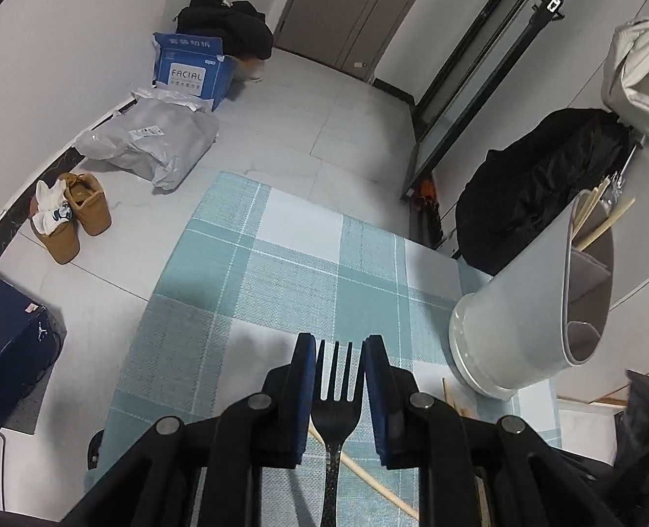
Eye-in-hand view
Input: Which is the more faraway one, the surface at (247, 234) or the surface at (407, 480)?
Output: The surface at (247, 234) is farther.
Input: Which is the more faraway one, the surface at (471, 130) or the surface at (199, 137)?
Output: The surface at (471, 130) is farther.
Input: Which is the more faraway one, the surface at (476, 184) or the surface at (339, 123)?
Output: The surface at (339, 123) is farther.
